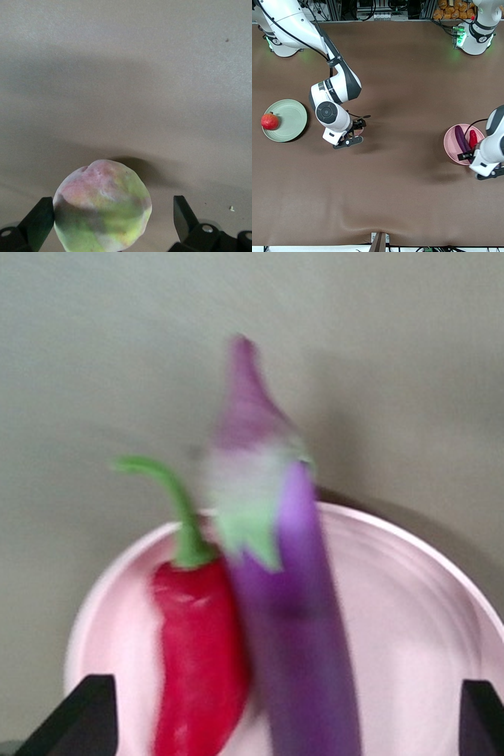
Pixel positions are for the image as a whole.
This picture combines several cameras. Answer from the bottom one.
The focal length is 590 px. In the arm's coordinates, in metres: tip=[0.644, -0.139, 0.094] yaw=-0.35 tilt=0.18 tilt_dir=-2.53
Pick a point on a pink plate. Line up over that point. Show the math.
Pink plate: pixel (428, 635)
Going straight down, the gripper lands at: (309, 640)
Gap right in the picture ≈ 0.044 m
Gap up in the picture ≈ -0.019 m
Picture right, in the arm's axes = (cos(yaw), sin(yaw)) = (cos(-0.35), sin(-0.35)) = (0.939, -0.343)
Picture up, in the arm's axes = (-sin(yaw), cos(yaw)) = (0.343, 0.939)
Move = gap right × picture right + gap up × picture up = 0.044 × (0.939, -0.343) + (-0.019) × (0.343, 0.939) = (0.035, -0.033) m
Goal = tip + move = (0.644, -0.139) + (0.035, -0.033) = (0.679, -0.172) m
Distance to move = √(0.035² + (-0.033)²) = 0.048 m
Lined up to begin with (within 0.02 m)? 0.048 ≥ 0.02, so no
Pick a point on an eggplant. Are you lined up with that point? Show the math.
Eggplant: pixel (298, 667)
Going straight down, the gripper lands at: (309, 640)
Gap right in the picture ≈ -0.004 m
Gap up in the picture ≈ -0.011 m
Picture right, in the arm's axes = (cos(yaw), sin(yaw)) = (cos(-0.35), sin(-0.35)) = (0.939, -0.343)
Picture up, in the arm's axes = (-sin(yaw), cos(yaw)) = (0.343, 0.939)
Move = gap right × picture right + gap up × picture up = -0.004 × (0.939, -0.343) + (-0.011) × (0.343, 0.939) = (-0.008, -0.009) m
Goal = tip + move = (0.644, -0.139) + (-0.008, -0.009) = (0.636, -0.148) m
Distance to move = √((-0.008)² + (-0.009)²) = 0.012 m
Lined up (within 0.02 m)? 0.012 < 0.02, so yes
